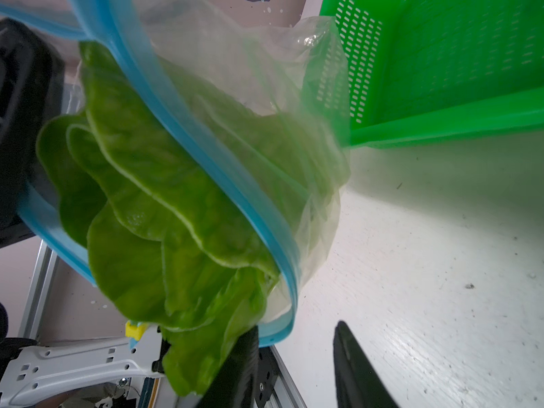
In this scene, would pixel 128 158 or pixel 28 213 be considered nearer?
pixel 128 158

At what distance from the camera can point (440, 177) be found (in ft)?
0.688

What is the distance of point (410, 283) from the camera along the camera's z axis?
0.214m

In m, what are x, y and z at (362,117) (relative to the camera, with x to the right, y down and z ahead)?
(0.122, -0.108, 0.294)

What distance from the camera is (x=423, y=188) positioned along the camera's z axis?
222 mm

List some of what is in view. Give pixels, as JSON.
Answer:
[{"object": "yellow slider", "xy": [134, 330]}]

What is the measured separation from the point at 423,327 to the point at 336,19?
0.337m

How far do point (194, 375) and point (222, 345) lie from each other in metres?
0.017

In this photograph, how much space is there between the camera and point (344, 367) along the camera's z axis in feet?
0.226

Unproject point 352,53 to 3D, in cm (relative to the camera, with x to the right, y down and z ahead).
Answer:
(10.6, -18.4, 28.9)

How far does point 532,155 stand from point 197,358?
25.2 centimetres

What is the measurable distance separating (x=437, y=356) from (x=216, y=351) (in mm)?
199

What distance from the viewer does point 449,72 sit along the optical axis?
219mm

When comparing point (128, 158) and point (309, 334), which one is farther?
point (309, 334)

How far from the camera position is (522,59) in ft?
0.555

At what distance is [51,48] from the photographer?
0.319ft

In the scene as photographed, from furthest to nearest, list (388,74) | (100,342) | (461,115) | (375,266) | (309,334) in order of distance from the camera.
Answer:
(100,342), (309,334), (388,74), (375,266), (461,115)

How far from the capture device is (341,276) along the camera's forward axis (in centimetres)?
29.2
